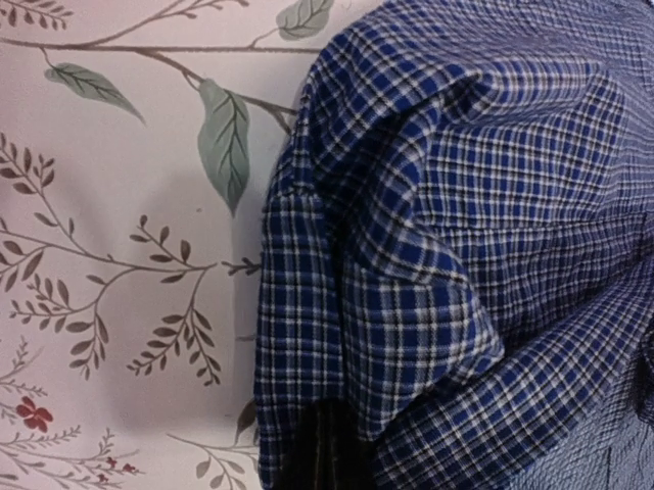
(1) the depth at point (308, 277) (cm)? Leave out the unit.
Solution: 9.1
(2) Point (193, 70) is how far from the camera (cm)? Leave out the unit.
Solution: 9.1
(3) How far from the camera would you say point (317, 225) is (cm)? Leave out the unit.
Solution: 9.2
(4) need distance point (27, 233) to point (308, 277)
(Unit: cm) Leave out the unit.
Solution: 8.8
